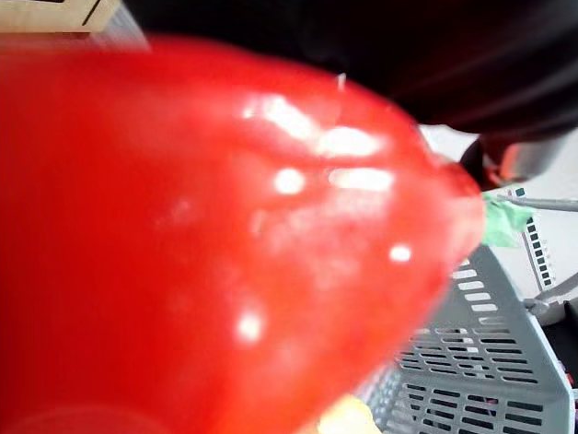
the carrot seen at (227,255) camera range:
62 millimetres
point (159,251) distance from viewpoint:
37 millimetres
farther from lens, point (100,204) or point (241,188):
Point (241,188)
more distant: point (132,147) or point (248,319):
Point (248,319)
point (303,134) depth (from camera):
67 millimetres
